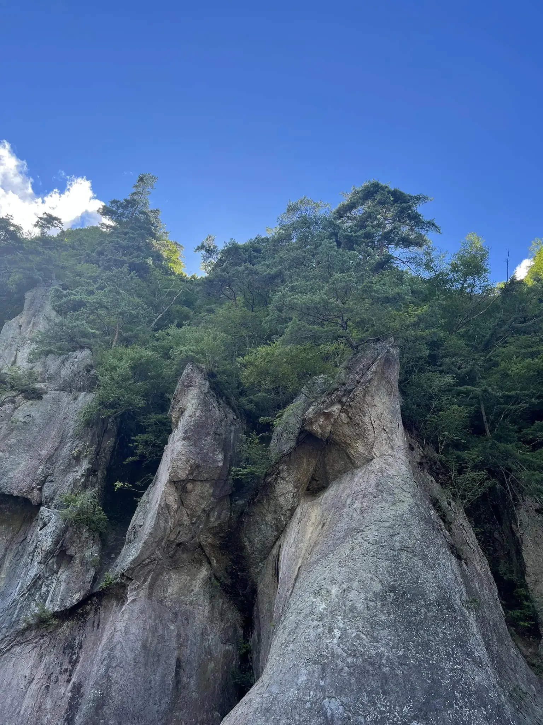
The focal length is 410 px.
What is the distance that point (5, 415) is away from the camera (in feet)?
59.3

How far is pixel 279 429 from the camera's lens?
15305mm

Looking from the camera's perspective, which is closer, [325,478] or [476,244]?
[325,478]

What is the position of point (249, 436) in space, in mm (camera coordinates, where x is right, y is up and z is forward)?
(-886, -2968, 16625)

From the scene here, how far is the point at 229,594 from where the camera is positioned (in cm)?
1436

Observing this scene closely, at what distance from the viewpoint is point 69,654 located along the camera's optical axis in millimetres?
12461

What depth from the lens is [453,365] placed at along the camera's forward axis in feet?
56.6

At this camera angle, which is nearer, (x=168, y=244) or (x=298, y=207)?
(x=298, y=207)

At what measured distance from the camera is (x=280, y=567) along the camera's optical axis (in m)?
12.8

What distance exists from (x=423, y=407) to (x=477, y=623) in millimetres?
7534

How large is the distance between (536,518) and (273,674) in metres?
9.24

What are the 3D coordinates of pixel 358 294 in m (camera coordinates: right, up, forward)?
(3.32, 2.59, 15.78)

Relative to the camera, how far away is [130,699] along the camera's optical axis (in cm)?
1134

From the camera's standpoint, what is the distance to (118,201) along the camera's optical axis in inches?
1474

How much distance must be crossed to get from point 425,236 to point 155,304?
19.4 metres

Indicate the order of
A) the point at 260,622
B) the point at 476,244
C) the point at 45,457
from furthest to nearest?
the point at 476,244 > the point at 45,457 > the point at 260,622

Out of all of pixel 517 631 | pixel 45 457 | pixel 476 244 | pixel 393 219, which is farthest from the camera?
pixel 393 219

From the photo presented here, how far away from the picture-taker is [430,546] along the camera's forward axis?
976cm

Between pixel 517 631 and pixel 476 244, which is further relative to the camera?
pixel 476 244

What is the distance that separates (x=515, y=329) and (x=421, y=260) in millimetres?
8098

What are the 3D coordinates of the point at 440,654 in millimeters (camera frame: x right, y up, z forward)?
(3205, -5527, 7875)

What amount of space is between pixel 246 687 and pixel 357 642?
6987 mm

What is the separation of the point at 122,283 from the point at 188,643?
21.5 metres
